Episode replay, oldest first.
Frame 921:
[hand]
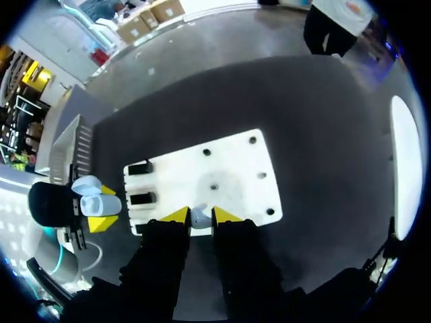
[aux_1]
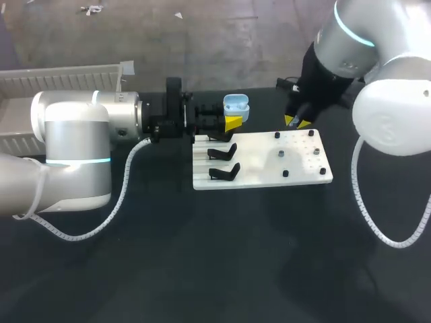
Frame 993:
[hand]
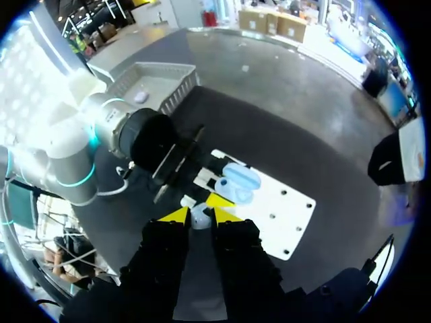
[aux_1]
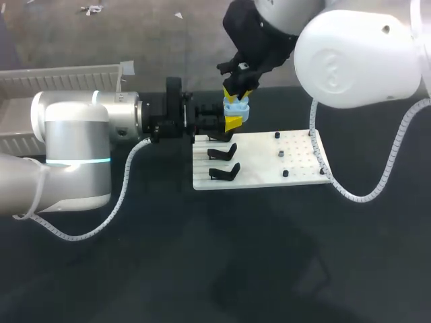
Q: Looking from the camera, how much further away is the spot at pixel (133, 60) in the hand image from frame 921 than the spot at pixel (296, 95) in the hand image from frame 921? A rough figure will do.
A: 152cm
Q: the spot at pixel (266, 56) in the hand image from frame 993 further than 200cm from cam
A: No
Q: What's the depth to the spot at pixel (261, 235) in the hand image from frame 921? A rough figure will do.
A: 20cm
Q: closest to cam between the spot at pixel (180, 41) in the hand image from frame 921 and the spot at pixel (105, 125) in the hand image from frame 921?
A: The spot at pixel (105, 125) in the hand image from frame 921
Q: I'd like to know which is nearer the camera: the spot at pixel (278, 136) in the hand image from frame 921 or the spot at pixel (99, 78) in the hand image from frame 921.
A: The spot at pixel (278, 136) in the hand image from frame 921
